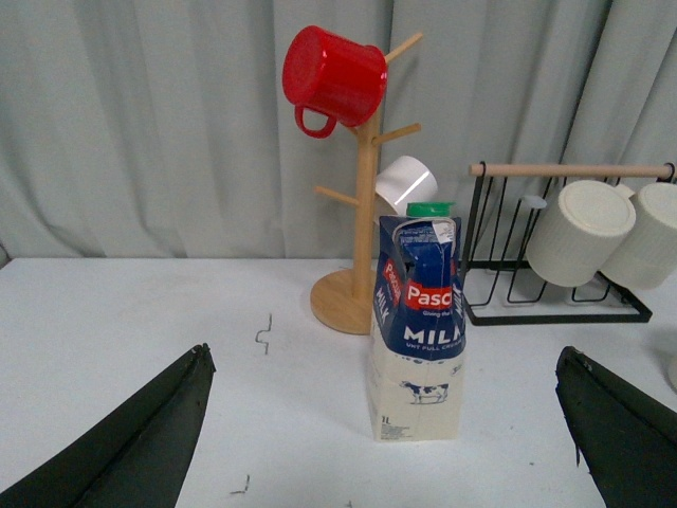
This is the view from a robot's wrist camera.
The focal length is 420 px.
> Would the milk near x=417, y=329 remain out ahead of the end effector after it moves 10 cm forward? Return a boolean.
true
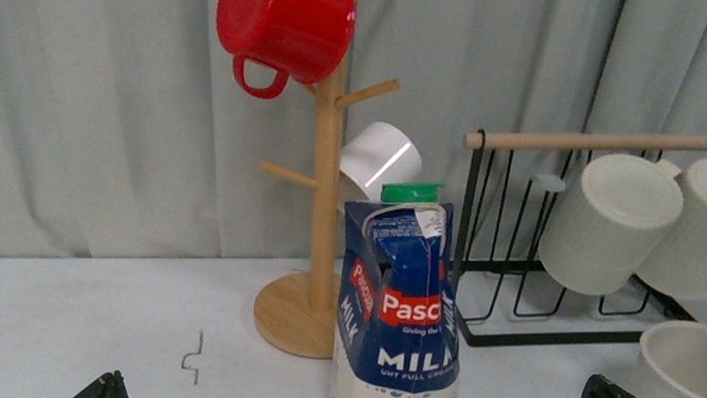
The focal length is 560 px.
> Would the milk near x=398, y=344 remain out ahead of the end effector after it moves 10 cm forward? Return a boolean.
true
